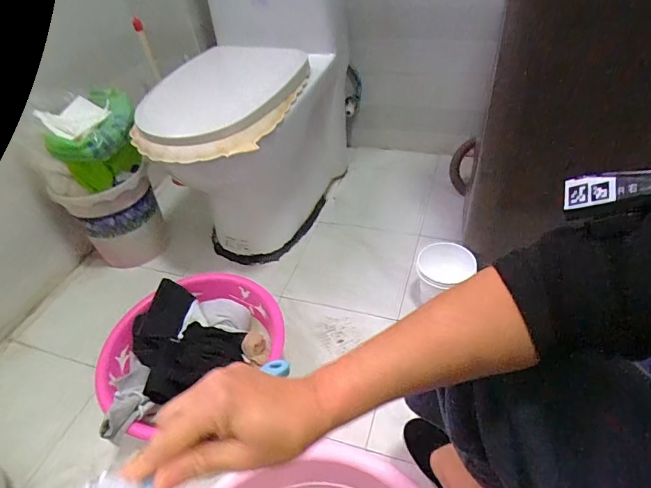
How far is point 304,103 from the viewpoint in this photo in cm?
105.5

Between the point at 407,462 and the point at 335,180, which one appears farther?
the point at 335,180

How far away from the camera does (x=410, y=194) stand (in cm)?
135.9

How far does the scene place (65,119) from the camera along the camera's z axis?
1020mm

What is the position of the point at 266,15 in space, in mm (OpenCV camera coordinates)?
(-159, -609, 1111)

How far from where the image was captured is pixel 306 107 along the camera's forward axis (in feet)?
3.518

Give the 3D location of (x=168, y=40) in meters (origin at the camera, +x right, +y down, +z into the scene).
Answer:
(-0.427, -0.554, 1.135)

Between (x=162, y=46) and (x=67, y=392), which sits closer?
(x=67, y=392)

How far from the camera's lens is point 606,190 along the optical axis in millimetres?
292

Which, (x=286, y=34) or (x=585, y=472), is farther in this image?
(x=286, y=34)

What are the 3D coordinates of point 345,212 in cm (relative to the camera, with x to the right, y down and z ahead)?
(6.0, -9.6, 126.3)

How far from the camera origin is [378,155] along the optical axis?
1455mm

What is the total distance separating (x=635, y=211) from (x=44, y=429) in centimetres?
107.0

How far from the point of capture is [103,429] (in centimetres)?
69.3

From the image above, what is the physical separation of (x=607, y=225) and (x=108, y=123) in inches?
38.97

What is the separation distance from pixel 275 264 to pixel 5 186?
656 mm

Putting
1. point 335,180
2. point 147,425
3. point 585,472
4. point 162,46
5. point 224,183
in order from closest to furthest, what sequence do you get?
1. point 585,472
2. point 147,425
3. point 224,183
4. point 162,46
5. point 335,180

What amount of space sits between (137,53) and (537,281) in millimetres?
1266

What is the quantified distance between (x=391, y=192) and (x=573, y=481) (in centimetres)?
107.2

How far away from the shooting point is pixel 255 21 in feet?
3.834

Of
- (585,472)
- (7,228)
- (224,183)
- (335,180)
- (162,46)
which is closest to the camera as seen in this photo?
(585,472)

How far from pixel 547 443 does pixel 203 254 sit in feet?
3.194

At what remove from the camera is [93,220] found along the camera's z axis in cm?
103.8
